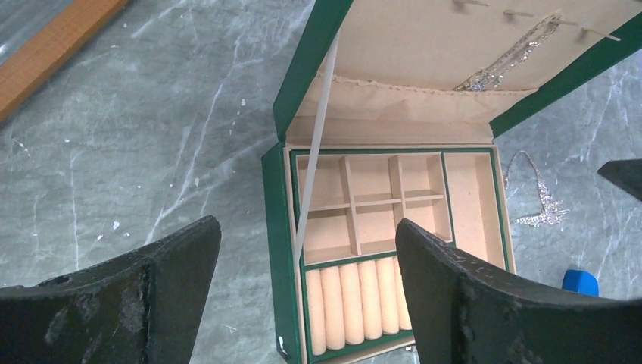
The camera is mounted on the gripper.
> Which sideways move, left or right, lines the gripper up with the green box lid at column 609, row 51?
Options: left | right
right
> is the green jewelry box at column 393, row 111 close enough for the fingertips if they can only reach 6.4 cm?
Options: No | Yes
No
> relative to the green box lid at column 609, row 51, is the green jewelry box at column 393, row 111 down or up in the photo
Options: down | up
down
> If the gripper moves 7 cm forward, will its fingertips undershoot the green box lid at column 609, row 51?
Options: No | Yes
Yes
